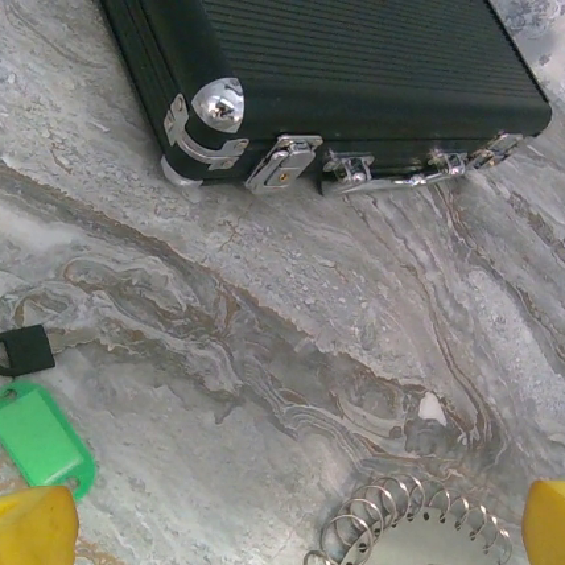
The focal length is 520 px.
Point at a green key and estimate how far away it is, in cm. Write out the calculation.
Pixel: (27, 419)
Edges: (4, 387), (79, 498)
Apparent size = √((79 − 4)² + (498 − 387)²) = 134 px
Physical size ≈ 4.9 cm
Depth = focal length × physical size ÷ apparent size = 520 × 4.9 ÷ 134 = 19.0 cm
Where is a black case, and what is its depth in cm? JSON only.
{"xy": [382, 93], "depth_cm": 26.3}
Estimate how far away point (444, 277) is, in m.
0.349
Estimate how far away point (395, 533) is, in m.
0.255
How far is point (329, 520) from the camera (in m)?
0.238
